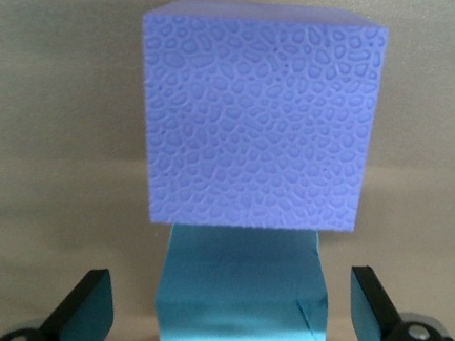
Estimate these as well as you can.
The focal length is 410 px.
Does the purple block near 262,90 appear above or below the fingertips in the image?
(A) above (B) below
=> A
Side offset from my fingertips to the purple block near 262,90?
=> Right 1.1 centimeters
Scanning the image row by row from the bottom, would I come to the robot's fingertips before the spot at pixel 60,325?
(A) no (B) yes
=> A
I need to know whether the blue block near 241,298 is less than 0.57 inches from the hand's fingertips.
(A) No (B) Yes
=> A
